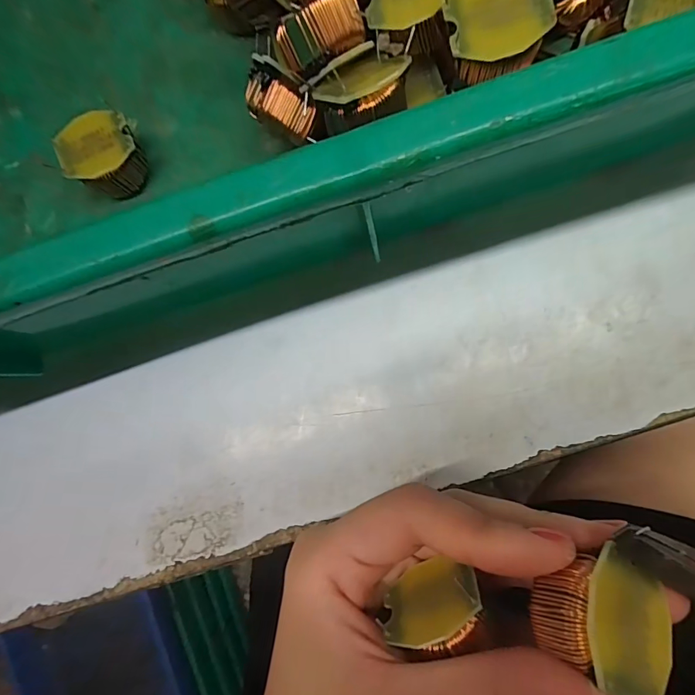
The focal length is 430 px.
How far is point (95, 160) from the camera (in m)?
0.17
